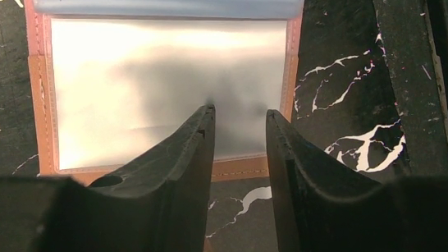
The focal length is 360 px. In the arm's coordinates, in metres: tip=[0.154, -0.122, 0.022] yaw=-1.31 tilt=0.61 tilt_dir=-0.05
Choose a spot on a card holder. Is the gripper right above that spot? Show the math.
Card holder: at (165, 87)
Where the gripper would land: (237, 113)
Offset right in the image ~ -0.029 m
Offset up in the image ~ 0.015 m
Image right, in the arm's axes = (cos(yaw), sin(yaw)) = (cos(-1.31), sin(-1.31)) = (0.258, -0.966)
Image up, in the arm's axes = (-sin(yaw), cos(yaw)) = (0.966, 0.258)
Move = offset right * image right + offset up * image up = -0.029 * (0.258, -0.966) + 0.015 * (0.966, 0.258) = (0.007, 0.032) m
Target = tip + move = (0.154, -0.122) + (0.007, 0.032) = (0.161, -0.090) m
Length of the move = sqrt(0.007**2 + 0.032**2) = 0.033 m
Lined up (within 0.02 m)? 0.033 >= 0.02, so no
